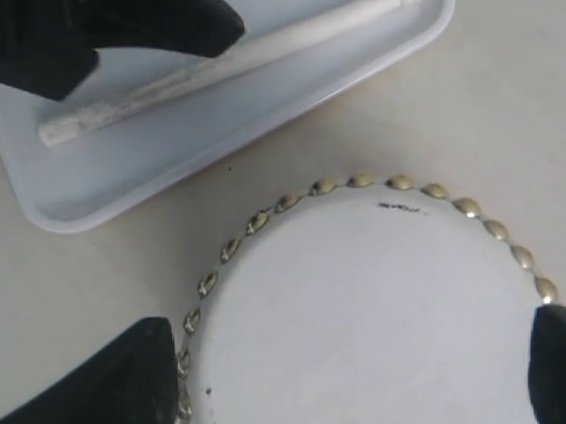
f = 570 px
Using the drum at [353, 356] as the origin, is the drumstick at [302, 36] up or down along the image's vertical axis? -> Up
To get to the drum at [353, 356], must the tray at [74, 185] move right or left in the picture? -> Right
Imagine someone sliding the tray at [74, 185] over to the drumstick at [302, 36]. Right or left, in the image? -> Right
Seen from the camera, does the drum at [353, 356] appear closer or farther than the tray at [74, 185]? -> Closer
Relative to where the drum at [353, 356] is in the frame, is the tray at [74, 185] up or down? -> Up
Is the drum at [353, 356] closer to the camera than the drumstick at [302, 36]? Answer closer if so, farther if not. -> Closer
